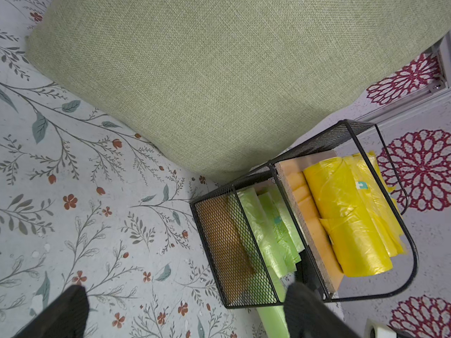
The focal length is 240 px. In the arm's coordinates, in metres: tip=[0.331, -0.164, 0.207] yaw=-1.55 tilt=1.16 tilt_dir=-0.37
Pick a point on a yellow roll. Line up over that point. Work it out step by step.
Yellow roll: pixel (359, 247)
Where the gripper would land: (54, 307)
Offset right in the image ~ 0.255 m
Offset up in the image ~ 0.055 m
Image right, in the arm's axes = (cos(yaw), sin(yaw)) = (cos(-1.55), sin(-1.55)) = (0.021, -1.000)
Image up, in the arm's axes = (-sin(yaw), cos(yaw)) = (1.000, 0.021)
Move = offset right * image right + offset up * image up = 0.255 * (0.021, -1.000) + 0.055 * (1.000, 0.021) = (0.060, -0.254) m
New position = tip + move = (0.331, -0.164) + (0.060, -0.254) = (0.391, -0.418) m
Length of the move = sqrt(0.060**2 + (-0.254)**2) = 0.261 m
Lined up already (within 0.02 m)? 0.261 >= 0.02, so no
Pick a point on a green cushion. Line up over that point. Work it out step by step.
Green cushion: pixel (219, 50)
Where the gripper would land: (54, 307)
Offset right in the image ~ 0.043 m
Offset up in the image ~ 0.200 m
Image right, in the arm's axes = (cos(yaw), sin(yaw)) = (cos(-1.55), sin(-1.55)) = (0.021, -1.000)
Image up, in the arm's axes = (-sin(yaw), cos(yaw)) = (1.000, 0.021)
Move = offset right * image right + offset up * image up = 0.043 * (0.021, -1.000) + 0.200 * (1.000, 0.021) = (0.201, -0.039) m
New position = tip + move = (0.331, -0.164) + (0.201, -0.039) = (0.532, -0.203) m
Length of the move = sqrt(0.201**2 + (-0.039)**2) = 0.205 m
Lined up already (within 0.02 m)? 0.205 >= 0.02, so no
